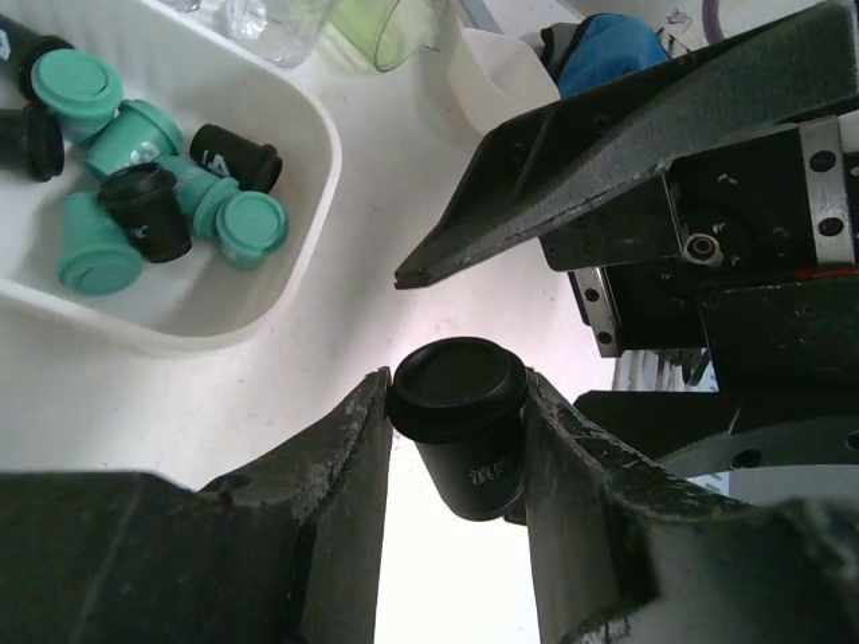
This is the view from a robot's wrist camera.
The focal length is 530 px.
<question>In this image, is the green cup near (141, 134) narrower than 1 inch? (yes/no)</question>
<answer>No</answer>
<question>Find the distance between the green cup near (141, 134) and the camera. Report lengths in inches. Number only.</question>
<answer>10.6</answer>
